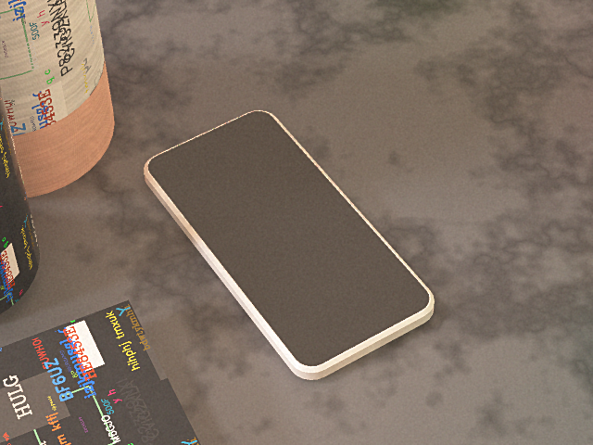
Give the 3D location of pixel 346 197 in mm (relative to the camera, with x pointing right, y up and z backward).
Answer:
(22, 11, -662)

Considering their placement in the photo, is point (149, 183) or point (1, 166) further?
point (149, 183)

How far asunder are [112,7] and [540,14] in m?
0.21

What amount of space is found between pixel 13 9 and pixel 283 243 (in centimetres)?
15.0

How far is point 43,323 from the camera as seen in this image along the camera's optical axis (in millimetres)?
630

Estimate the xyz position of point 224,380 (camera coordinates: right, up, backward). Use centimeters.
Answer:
(-2.9, -6.4, -60.9)

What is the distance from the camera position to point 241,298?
0.63 metres

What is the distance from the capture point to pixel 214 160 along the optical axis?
0.68 m

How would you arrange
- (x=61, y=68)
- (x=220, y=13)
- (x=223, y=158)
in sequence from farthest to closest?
(x=220, y=13) → (x=223, y=158) → (x=61, y=68)

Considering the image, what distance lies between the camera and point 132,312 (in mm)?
609

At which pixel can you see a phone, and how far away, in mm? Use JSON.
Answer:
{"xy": [288, 244], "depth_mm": 644}

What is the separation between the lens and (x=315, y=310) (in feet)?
2.04

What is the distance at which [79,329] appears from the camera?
60.4cm

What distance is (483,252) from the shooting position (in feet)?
2.13

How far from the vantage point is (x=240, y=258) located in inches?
25.19

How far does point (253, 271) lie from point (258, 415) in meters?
0.07

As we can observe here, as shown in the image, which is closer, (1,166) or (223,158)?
(1,166)

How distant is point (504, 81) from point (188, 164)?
0.16 metres
